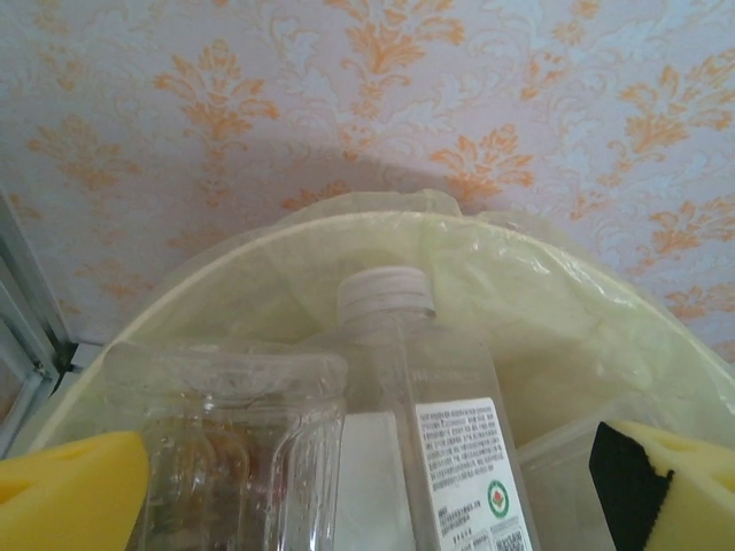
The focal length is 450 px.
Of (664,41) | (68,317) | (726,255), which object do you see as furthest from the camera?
(68,317)

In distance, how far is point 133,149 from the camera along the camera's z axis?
0.815 ft

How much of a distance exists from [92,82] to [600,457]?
0.26 metres

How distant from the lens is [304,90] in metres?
0.22

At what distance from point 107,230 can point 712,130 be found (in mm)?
358

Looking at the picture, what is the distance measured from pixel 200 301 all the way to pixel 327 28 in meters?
0.13

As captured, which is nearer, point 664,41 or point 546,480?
point 664,41

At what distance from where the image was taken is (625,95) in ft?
0.69

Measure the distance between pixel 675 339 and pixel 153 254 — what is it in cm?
31.3

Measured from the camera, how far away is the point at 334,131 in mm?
234

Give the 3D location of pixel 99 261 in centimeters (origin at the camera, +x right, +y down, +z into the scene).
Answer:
(-19.3, -1.1, 32.9)

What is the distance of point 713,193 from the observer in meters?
0.25

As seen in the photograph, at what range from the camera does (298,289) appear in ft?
0.64

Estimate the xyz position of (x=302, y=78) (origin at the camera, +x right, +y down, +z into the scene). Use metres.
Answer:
(-0.028, -0.093, 0.212)

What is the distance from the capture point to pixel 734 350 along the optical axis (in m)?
0.39

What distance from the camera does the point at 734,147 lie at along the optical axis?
0.23 metres

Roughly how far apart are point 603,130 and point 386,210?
0.420 ft

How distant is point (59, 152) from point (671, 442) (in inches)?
11.83

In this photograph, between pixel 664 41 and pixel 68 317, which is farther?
pixel 68 317

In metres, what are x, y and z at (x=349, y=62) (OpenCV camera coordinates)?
(-0.006, -0.097, 0.204)

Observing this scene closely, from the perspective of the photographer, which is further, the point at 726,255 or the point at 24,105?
the point at 726,255

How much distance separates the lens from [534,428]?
0.26m

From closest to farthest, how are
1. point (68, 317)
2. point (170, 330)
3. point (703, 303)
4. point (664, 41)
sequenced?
point (170, 330), point (664, 41), point (703, 303), point (68, 317)
